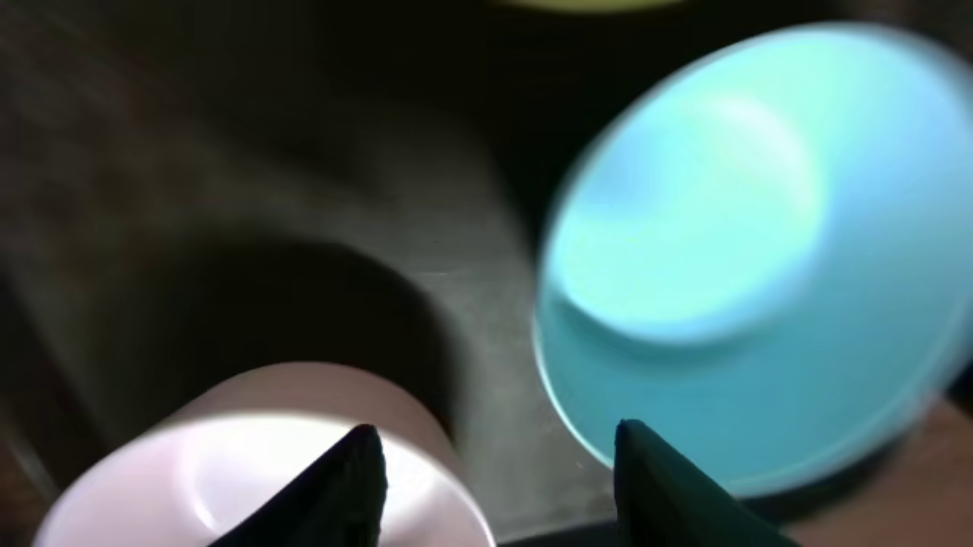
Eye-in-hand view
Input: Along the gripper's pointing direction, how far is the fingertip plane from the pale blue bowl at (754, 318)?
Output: about 7.3 cm
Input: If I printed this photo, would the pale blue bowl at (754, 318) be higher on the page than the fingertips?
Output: yes
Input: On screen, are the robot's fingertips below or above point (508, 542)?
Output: above
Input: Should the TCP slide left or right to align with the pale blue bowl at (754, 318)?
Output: right
